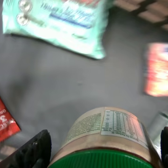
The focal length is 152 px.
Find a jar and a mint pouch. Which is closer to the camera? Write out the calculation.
Jar: pixel (105, 135), depth ≈ 7.1 cm
Mint pouch: pixel (56, 23), depth ≈ 17.8 cm
Compare the depths: 7.1 < 17.8
Answer: jar
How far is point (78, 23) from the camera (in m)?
0.179
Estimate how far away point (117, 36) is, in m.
0.213
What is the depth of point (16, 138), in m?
0.218
